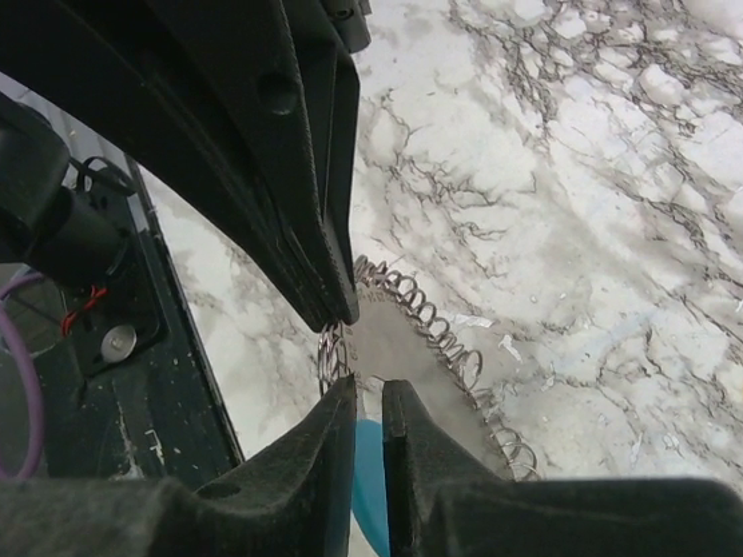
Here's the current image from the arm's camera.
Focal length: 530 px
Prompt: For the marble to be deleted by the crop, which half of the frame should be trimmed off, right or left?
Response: right

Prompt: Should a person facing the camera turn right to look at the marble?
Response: no

